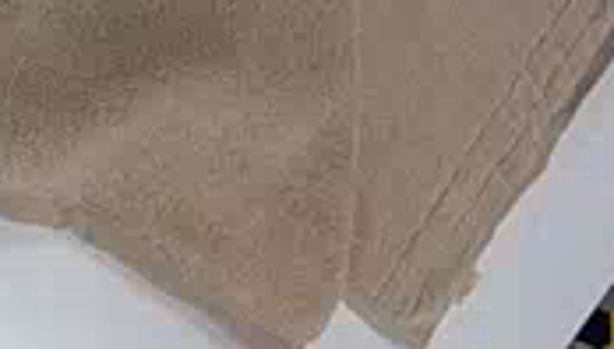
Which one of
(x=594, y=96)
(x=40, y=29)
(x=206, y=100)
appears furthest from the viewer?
(x=594, y=96)

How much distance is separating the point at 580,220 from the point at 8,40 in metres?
0.46

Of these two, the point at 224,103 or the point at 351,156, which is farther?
the point at 351,156

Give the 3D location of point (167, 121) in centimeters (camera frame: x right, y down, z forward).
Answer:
(-6.2, -2.3, 33.6)

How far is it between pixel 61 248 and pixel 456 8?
0.27 meters

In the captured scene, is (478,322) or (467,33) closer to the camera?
(467,33)

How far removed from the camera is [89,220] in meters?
0.33

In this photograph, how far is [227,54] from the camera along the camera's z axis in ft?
1.14

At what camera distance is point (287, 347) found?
1.422 ft

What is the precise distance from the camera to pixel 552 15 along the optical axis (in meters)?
0.51

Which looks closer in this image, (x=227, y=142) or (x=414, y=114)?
(x=227, y=142)

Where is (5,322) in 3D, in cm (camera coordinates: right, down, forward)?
(-12.9, 6.4, 31.8)

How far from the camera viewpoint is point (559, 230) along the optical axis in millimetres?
598

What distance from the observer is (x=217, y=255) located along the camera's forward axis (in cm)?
38.2

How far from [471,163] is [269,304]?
0.528 feet

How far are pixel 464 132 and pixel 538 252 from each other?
0.15 metres

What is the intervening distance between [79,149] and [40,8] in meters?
0.06

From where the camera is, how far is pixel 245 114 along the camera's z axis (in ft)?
1.19

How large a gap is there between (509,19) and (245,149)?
0.21 meters

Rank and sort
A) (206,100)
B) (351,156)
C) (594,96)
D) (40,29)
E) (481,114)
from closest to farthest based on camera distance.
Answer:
(40,29) → (206,100) → (351,156) → (481,114) → (594,96)

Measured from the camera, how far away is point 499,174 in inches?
20.16

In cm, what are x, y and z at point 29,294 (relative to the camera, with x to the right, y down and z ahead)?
(-12.0, 5.2, 32.2)

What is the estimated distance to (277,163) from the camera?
0.39 metres
